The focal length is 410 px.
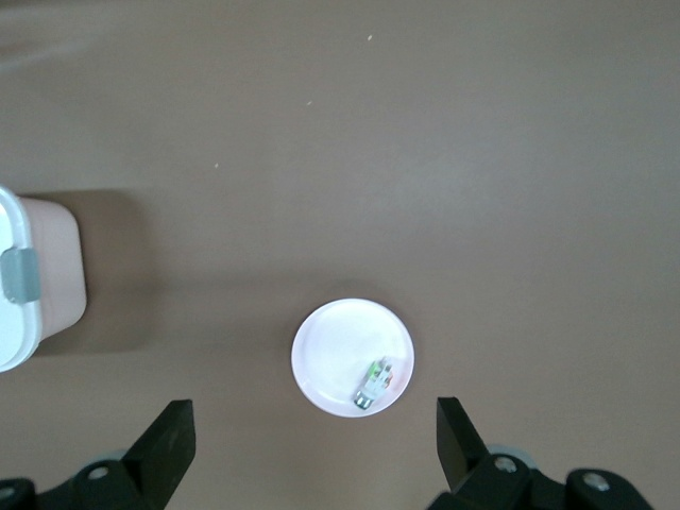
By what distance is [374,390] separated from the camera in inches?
24.02

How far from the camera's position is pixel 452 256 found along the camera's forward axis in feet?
2.028

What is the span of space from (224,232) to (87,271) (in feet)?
0.755

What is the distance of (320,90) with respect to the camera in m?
0.602

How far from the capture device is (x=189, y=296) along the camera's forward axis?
0.640m

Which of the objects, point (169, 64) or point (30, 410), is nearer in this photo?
point (169, 64)

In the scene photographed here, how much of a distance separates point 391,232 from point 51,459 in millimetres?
672

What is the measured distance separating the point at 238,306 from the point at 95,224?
0.257m

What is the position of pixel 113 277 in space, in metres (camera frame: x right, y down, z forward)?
(-0.360, 0.033, 0.642)

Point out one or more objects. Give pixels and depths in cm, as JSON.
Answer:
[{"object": "pink plate", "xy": [338, 356], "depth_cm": 63.6}]

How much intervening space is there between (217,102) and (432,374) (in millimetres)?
527

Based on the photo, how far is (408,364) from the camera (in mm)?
625

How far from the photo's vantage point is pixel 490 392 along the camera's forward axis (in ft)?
2.085

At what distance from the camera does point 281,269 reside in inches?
24.81

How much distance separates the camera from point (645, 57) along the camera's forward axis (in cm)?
57.9

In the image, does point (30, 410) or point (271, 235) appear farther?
point (30, 410)

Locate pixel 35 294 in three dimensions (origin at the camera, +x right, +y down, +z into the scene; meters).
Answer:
(-0.373, 0.046, 0.496)

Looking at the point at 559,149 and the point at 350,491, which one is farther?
the point at 350,491
